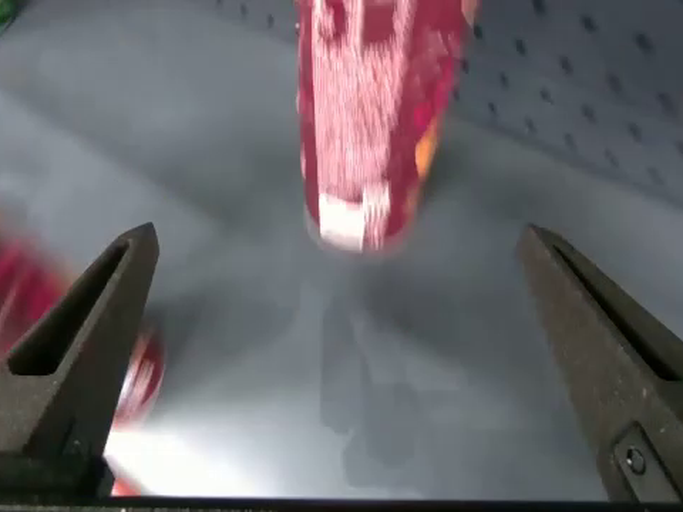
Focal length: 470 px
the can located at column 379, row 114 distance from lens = 17.2 cm.
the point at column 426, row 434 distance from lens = 23.1 cm.
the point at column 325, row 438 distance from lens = 22.9 cm.
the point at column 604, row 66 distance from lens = 25.1 cm.
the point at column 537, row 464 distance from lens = 22.7 cm.
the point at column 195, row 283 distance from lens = 26.6 cm.
